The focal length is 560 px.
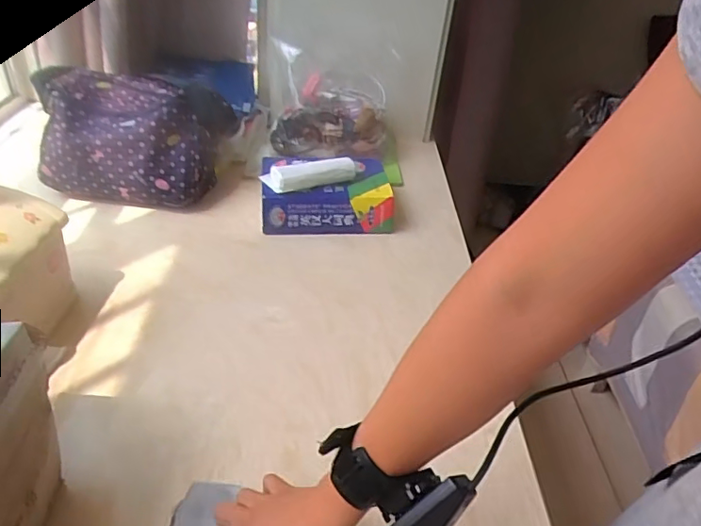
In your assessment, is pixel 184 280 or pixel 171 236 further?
pixel 171 236

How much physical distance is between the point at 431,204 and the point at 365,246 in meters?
0.182

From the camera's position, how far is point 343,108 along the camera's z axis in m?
1.075

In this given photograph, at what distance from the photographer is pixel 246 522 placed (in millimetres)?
448

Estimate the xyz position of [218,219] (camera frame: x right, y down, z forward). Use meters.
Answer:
(-0.217, -0.072, 0.914)

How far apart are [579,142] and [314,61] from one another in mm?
1017

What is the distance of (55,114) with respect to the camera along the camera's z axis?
89.8cm

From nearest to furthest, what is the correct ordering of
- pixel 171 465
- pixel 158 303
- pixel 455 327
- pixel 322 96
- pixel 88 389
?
pixel 455 327
pixel 171 465
pixel 88 389
pixel 158 303
pixel 322 96

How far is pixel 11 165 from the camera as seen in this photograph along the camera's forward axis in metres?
1.129

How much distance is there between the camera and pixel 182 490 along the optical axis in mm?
524

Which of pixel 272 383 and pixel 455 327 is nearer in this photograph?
pixel 455 327

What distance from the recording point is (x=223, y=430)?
586mm

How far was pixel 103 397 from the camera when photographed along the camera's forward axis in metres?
0.606

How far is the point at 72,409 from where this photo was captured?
1.934 ft

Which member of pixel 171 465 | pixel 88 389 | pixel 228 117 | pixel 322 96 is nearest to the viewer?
pixel 171 465

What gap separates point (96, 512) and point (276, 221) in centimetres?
50.2

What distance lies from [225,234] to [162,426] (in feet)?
1.234

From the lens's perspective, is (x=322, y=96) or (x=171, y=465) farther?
(x=322, y=96)

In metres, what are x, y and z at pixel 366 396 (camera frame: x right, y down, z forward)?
(0.019, 0.151, 0.630)

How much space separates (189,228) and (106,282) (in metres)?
0.167

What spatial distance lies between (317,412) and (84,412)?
0.245m

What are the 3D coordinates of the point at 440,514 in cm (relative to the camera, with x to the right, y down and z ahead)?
(5.9, 16.6, 36.9)

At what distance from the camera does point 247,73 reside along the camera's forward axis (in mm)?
1205
